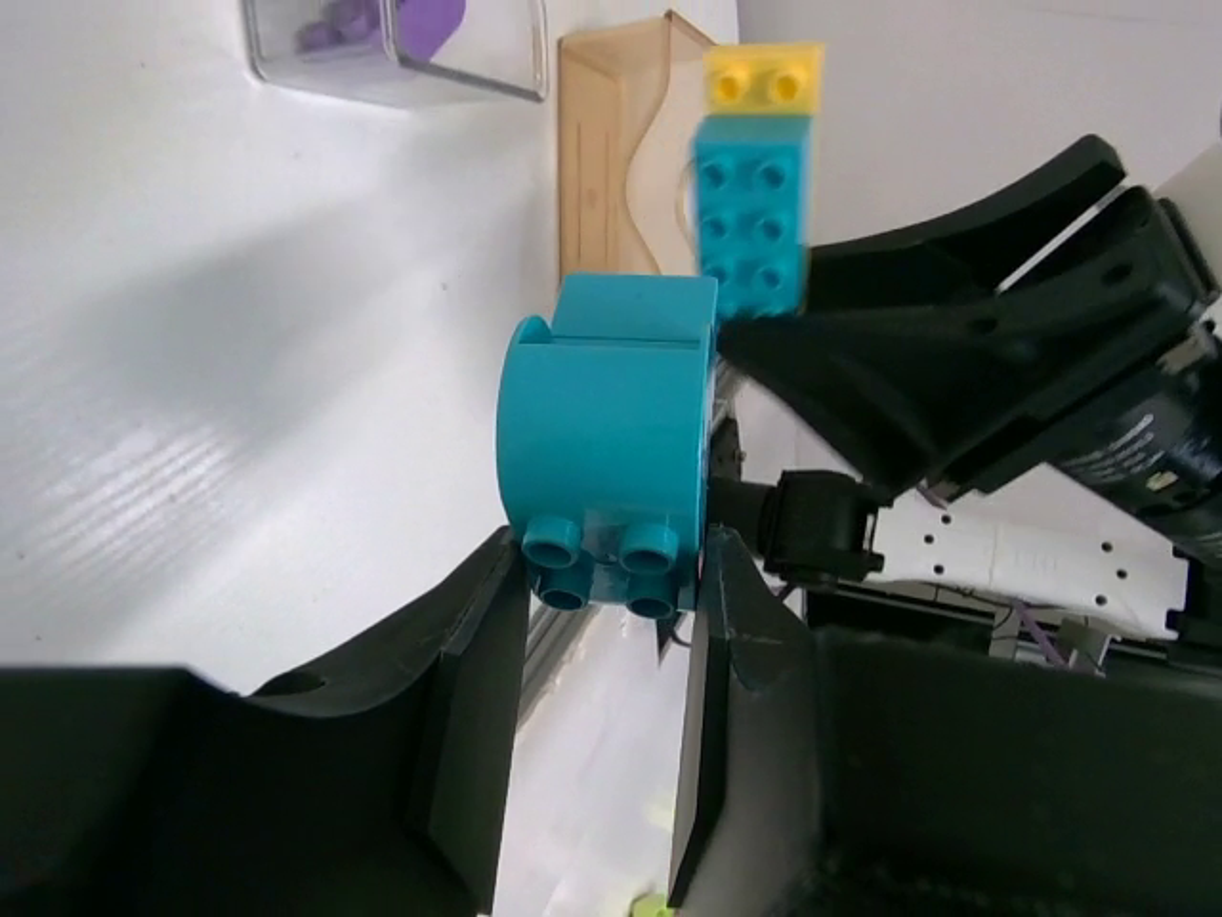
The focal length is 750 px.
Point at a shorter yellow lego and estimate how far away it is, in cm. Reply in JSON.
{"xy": [749, 77], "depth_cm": 20.5}
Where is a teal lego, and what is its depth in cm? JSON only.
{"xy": [604, 409], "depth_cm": 11.6}
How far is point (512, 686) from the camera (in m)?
0.14
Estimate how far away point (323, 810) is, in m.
0.06
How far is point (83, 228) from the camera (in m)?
0.20
